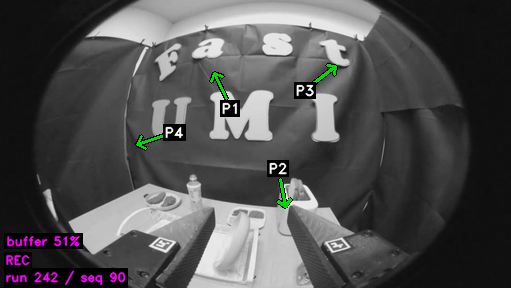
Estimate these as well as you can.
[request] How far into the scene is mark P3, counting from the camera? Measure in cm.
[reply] 71.3
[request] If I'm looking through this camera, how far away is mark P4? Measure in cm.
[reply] 80.5
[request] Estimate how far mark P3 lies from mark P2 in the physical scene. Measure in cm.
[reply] 95.9
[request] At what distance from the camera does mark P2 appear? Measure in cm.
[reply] 45.2
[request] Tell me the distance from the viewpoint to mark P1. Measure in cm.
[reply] 77.0
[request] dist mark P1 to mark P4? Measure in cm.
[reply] 78.1
